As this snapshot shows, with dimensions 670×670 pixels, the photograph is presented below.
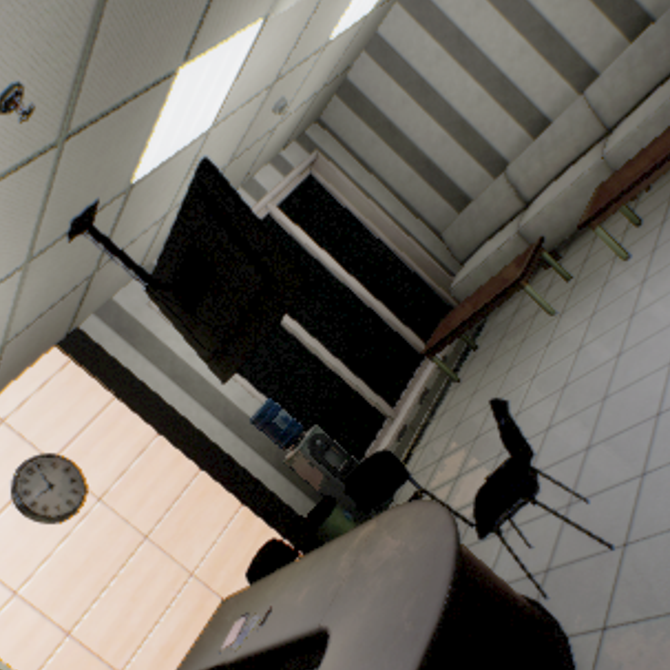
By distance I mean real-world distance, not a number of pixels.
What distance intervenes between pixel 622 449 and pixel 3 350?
164 inches

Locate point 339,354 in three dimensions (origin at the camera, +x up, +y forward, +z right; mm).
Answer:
(-285, 8221, 37)

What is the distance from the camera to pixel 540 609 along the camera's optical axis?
3.41 m

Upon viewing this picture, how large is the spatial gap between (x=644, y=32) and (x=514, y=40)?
4.23 ft

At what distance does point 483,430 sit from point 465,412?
2.61ft

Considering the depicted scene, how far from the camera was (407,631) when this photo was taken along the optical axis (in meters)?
2.66

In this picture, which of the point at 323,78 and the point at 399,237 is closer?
the point at 323,78

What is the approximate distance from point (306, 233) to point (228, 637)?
5455 mm

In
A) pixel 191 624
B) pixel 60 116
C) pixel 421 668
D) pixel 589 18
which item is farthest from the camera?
pixel 589 18

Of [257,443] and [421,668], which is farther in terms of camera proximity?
[257,443]

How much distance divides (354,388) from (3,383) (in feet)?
12.5

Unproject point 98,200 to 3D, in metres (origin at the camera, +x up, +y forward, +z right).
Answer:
(0.75, 4.22, -1.38)

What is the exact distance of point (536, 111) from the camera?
339 inches

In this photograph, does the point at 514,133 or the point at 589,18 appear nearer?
the point at 589,18

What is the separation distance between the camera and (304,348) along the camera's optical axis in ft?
26.2

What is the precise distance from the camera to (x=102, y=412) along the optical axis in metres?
6.11

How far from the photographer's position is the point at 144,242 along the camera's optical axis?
634cm

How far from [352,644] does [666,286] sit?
378cm

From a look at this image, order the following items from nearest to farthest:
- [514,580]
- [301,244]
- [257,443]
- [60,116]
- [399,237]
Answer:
[60,116] → [514,580] → [257,443] → [301,244] → [399,237]

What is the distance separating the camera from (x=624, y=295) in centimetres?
597

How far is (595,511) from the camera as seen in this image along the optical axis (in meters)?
3.80

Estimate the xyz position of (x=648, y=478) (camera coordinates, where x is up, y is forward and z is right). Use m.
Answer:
(-0.76, 3.66, 1.61)

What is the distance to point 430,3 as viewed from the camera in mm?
8487
